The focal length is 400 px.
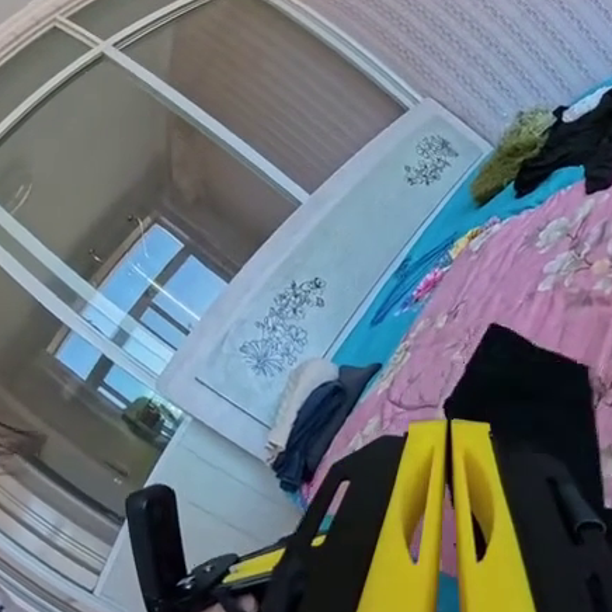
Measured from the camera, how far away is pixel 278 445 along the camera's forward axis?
1047mm

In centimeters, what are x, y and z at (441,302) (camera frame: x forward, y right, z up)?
(99.2, 34.3, 1.7)

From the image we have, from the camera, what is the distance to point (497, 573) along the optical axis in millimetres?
53

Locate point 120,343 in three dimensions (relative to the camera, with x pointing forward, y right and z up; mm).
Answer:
(1522, -728, -103)

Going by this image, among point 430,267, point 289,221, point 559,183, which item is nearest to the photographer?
point 559,183

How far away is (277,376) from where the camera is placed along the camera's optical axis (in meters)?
1.524

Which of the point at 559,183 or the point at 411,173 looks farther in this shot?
the point at 411,173

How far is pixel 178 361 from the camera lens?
4.959 feet

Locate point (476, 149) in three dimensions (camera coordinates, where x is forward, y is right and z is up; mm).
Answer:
(2013, 852, 905)

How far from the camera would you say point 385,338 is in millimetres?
1248

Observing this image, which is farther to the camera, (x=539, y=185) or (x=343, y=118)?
(x=343, y=118)

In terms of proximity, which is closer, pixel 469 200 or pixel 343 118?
pixel 469 200

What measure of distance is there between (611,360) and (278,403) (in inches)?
50.01

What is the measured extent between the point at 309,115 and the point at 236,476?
1.900 metres

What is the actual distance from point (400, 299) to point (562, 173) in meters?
0.722

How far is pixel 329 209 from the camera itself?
1755 millimetres

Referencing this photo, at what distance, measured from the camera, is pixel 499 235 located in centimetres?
95.7

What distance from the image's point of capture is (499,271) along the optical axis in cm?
79.3

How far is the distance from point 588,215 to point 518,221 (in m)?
0.291

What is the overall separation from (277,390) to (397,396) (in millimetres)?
785

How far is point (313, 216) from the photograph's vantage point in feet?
5.700

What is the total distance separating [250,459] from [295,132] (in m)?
1.715

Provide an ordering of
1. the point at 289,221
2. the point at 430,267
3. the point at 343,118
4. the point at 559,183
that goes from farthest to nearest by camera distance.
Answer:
the point at 343,118 > the point at 289,221 > the point at 430,267 > the point at 559,183
